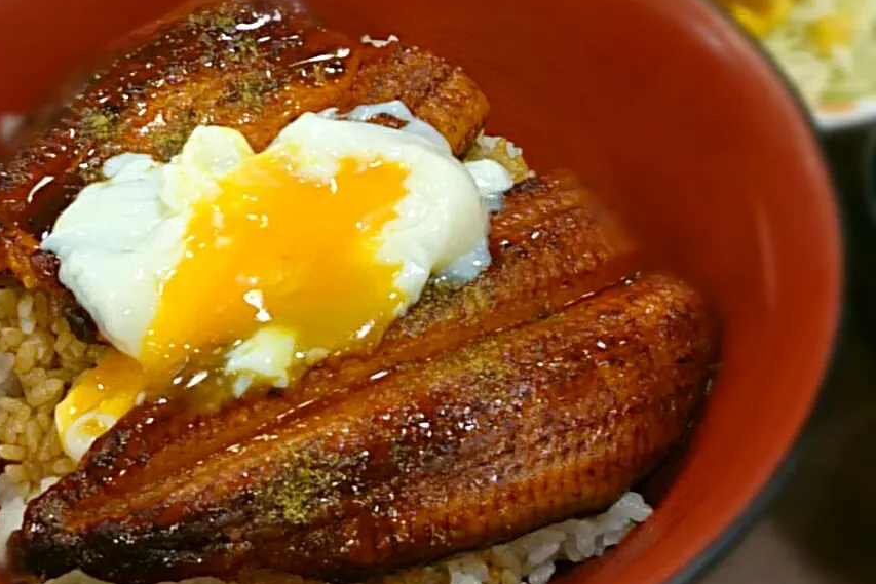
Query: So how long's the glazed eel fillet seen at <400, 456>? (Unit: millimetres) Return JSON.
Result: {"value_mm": 117}
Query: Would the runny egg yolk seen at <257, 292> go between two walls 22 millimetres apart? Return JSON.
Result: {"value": false}
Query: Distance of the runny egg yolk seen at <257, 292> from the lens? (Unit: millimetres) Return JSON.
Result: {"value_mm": 267}
